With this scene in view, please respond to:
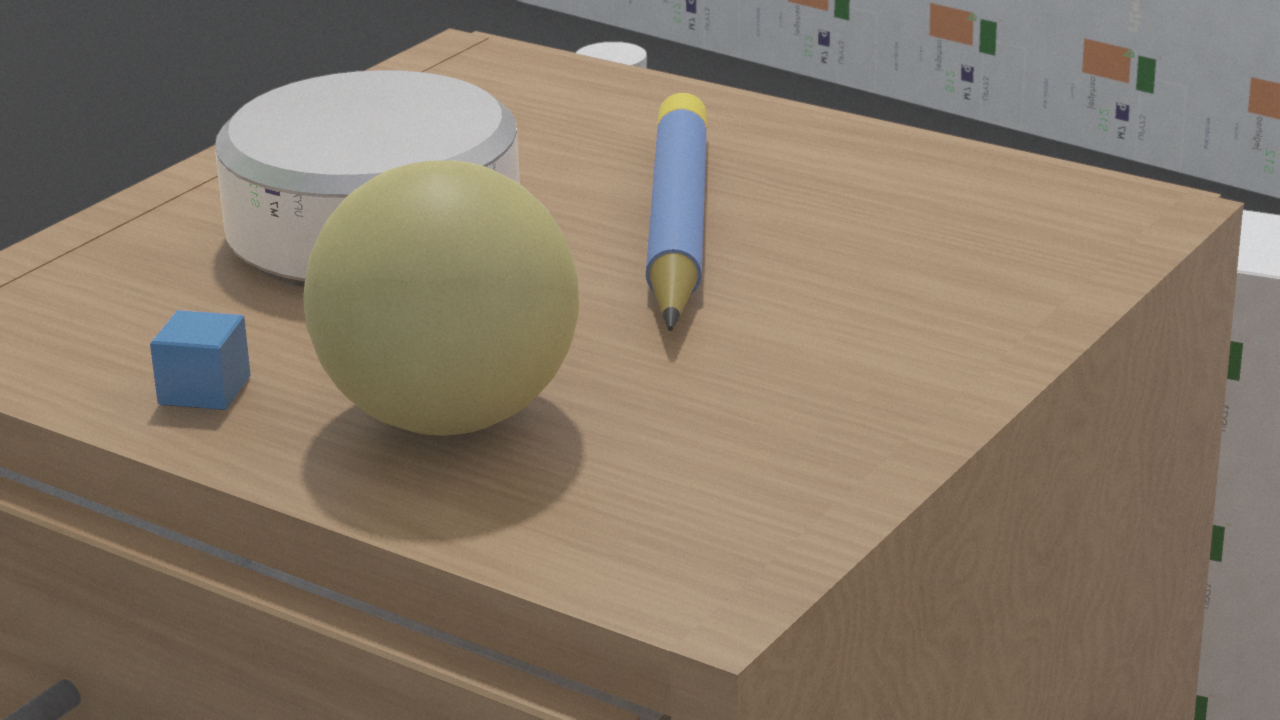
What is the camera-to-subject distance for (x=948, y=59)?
12.379 feet

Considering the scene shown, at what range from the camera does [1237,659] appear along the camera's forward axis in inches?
38.03

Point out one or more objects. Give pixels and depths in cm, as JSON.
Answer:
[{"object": "ball", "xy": [441, 297], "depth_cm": 57.5}]

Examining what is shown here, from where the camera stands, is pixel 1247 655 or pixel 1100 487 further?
pixel 1247 655

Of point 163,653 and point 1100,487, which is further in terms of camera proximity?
point 1100,487

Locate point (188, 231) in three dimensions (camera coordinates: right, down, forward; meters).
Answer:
(-0.131, -0.037, 0.727)

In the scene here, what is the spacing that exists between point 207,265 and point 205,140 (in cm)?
313.8

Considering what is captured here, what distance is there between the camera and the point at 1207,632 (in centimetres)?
96.6

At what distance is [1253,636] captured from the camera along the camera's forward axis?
0.958 meters

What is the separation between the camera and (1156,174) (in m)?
3.585

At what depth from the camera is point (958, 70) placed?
376.9cm

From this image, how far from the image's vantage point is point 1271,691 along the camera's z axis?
0.966 meters

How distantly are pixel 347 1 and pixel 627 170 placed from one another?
3641 millimetres

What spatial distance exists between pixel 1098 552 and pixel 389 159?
0.223m

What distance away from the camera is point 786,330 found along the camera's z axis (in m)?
0.662

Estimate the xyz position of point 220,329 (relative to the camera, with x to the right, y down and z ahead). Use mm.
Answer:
(-105, -8, 630)

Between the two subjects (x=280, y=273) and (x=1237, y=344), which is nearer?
(x=280, y=273)
